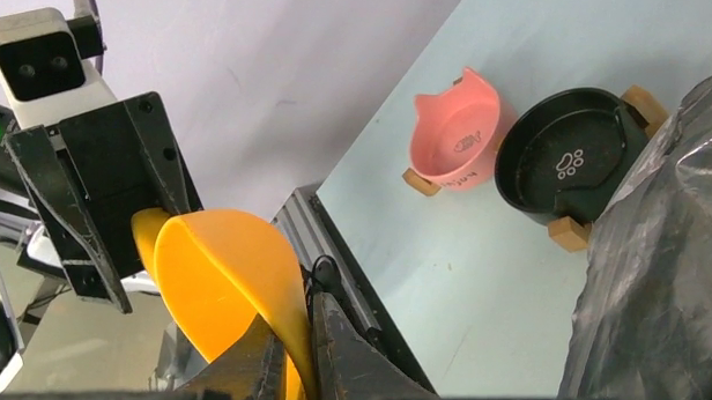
Counting only the direction the gripper points, the black round dish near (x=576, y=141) is ahead of the jaw tips by 30 centimeters.
The side offset from the fingertips to the black round dish works out to 26 centimeters right.
